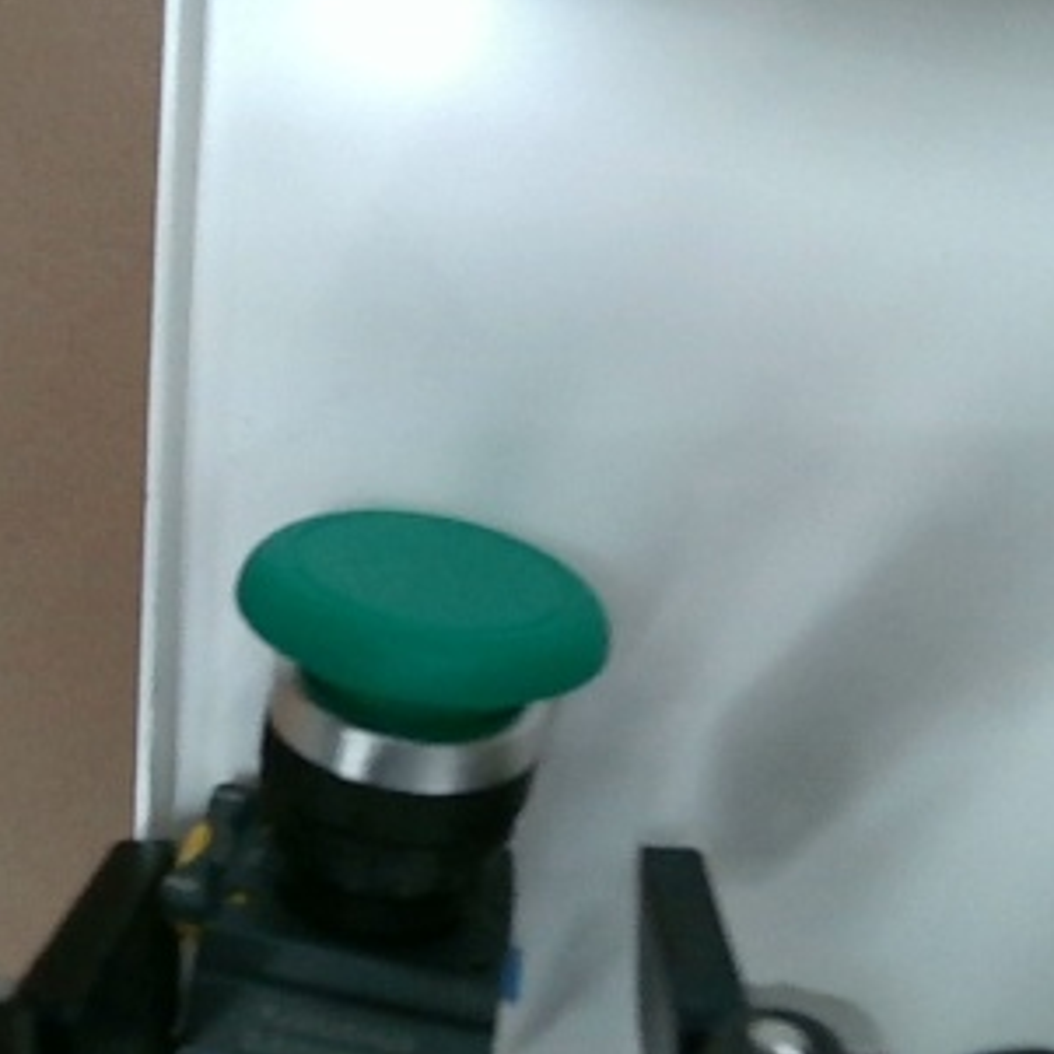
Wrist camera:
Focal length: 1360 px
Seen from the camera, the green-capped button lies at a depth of 13.8 cm.
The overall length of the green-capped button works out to 3.9 cm.
